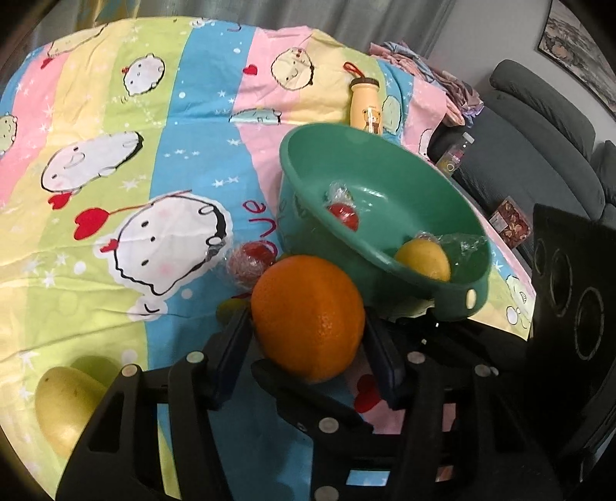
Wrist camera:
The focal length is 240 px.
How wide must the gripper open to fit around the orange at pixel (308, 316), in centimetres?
About 5.5 centimetres.

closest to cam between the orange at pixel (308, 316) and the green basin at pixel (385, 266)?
I'd say the orange.

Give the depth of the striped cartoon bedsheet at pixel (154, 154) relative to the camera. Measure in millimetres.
That's 229 millimetres.

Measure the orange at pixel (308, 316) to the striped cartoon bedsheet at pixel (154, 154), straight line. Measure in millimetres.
My estimate is 277 millimetres.

